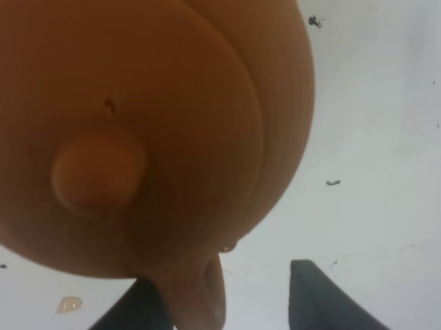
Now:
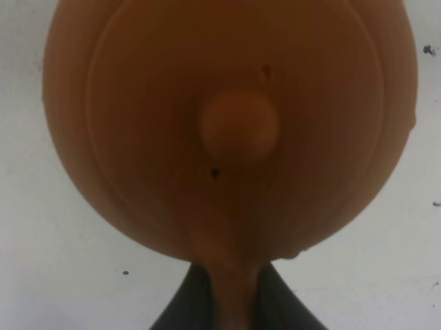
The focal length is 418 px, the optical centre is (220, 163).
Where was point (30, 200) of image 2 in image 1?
out of view
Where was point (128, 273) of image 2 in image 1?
[4, 267]
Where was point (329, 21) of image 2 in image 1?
out of view
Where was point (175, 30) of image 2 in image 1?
out of view
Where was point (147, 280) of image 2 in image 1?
[27, 274]
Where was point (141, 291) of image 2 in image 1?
[22, 286]
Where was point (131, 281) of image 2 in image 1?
[9, 276]
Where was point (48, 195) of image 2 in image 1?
out of view
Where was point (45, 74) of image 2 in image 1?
out of view
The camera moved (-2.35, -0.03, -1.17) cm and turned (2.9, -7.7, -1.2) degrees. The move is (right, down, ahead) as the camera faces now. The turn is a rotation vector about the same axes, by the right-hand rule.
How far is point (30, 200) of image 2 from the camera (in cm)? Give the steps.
Match in image 1: out of view, so can't triangulate
Depth by eye ≈ 17.7 cm
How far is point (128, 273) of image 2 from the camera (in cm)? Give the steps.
Match in image 1: (4, 267)
Lens distortion: small
Corrected for the turn = (4, 267) rotated by (-2.9, 7.7, 1.2) degrees = (66, 279)
Shift in x = 66 - 128 = -62 px
Pixels from centre = 66 - 220 = -154 px
Depth = (focal length · move right - pixels from centre · move ahead) / shift = (418 · (-2.35) - (-154) · (-1.17)) / (-62) = (-982.3 - 180.18) / (-62) = -1162.48 / (-62) = 18.7 cm
